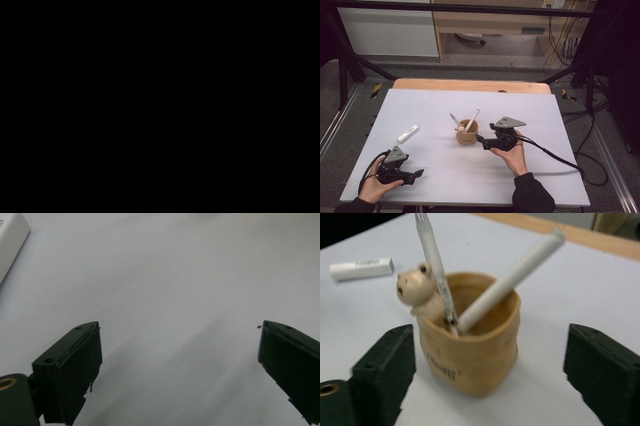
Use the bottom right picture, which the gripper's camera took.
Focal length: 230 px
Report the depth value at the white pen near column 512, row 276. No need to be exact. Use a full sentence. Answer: The white pen near column 512, row 276 sits 15 cm from the camera.
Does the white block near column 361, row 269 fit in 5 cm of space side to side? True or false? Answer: True
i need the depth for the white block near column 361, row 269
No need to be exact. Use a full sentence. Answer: The camera sees the white block near column 361, row 269 at a depth of 33 cm.
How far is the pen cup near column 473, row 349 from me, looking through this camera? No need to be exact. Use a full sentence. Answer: Relative to the camera, the pen cup near column 473, row 349 sits at a depth of 14 cm.
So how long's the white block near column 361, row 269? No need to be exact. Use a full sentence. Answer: Measured along its longest side, the white block near column 361, row 269 is about 9 cm.
